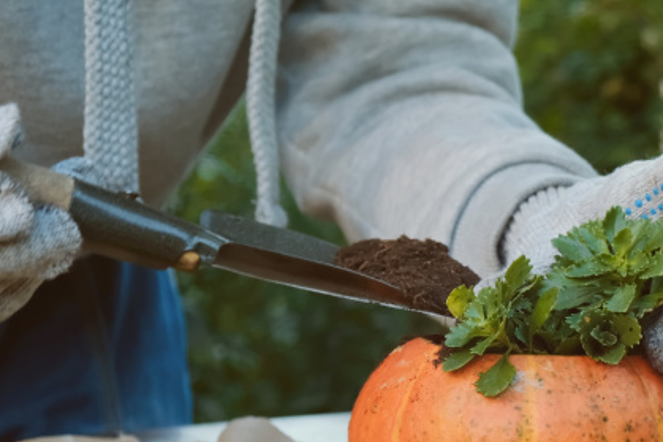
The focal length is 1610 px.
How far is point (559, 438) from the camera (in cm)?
79.0
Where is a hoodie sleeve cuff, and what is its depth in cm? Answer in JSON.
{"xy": [502, 209], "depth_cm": 94.5}
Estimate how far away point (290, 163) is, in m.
1.156
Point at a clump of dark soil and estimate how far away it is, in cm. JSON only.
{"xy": [410, 268], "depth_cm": 85.8}
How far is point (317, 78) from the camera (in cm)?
112.5
